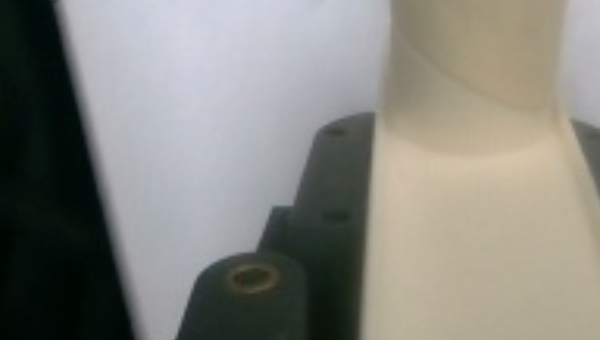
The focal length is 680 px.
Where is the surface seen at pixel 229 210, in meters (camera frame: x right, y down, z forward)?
(-0.016, 0.010, 0.173)

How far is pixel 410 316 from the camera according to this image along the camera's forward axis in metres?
0.073

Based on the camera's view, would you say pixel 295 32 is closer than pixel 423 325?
No

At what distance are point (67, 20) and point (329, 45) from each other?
7.2 centimetres

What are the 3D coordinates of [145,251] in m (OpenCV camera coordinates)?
(-0.036, 0.019, 0.172)

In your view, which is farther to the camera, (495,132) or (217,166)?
(217,166)

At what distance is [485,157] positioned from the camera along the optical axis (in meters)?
0.090

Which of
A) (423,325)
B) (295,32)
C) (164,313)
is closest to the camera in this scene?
(423,325)

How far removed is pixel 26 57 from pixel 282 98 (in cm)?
12.5

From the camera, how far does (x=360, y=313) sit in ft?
0.251

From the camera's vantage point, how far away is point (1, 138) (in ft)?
0.837

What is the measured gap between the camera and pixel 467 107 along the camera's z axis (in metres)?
0.089

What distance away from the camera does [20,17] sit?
26.8cm

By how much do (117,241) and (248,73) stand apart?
5.4 centimetres

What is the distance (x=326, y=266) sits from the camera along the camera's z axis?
8.0cm

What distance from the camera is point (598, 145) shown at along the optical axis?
0.298 ft

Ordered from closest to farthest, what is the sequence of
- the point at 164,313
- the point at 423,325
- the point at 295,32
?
1. the point at 423,325
2. the point at 164,313
3. the point at 295,32

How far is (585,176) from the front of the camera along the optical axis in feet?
0.275

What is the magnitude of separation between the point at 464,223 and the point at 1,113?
217 mm

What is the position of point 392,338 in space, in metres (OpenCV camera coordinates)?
(0.010, 0.018, 0.072)

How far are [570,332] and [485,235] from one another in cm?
1.6

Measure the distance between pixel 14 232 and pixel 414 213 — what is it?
195 millimetres

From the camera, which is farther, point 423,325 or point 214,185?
point 214,185
